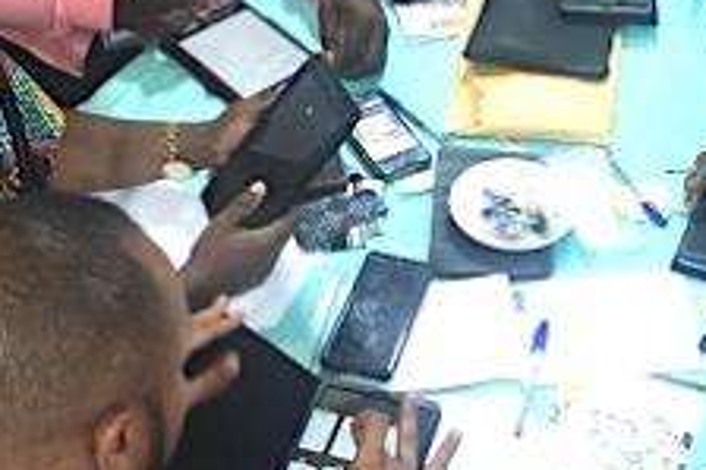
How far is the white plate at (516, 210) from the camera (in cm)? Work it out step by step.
Edge pixels: (445, 205), (567, 205)
True size across the line of sight ≈ 16.1 cm
Size in pixels = 567 - 445 = 122 px
Focal length ≈ 1400 px
Distance = focal length * true size / size in pixels = 1400 * 16.1 / 122 = 184.8 cm
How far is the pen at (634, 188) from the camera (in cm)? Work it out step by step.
Edge pixels: (603, 153), (667, 226)
True size across the line of sight ≈ 13.2 cm
Size in pixels = sqrt((667 - 603)^2 + (226 - 153)^2) = 97 px
Distance = focal length * true size / size in pixels = 1400 * 13.2 / 97 = 190.5 cm
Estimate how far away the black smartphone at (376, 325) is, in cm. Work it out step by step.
Edge pixels: (401, 257), (352, 377)
True size across the line of sight ≈ 15.9 cm
Size in pixels = sqrt((401 - 352)^2 + (377 - 257)^2) = 130 px
Distance = focal length * true size / size in pixels = 1400 * 15.9 / 130 = 171.2 cm
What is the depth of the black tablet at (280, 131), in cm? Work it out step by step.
Edge pixels: (329, 66), (210, 217)
True size across the line of sight ≈ 25.4 cm
Size in pixels = sqrt((329 - 210)^2 + (217 - 66)^2) = 192 px
Distance = focal length * true size / size in pixels = 1400 * 25.4 / 192 = 185.2 cm
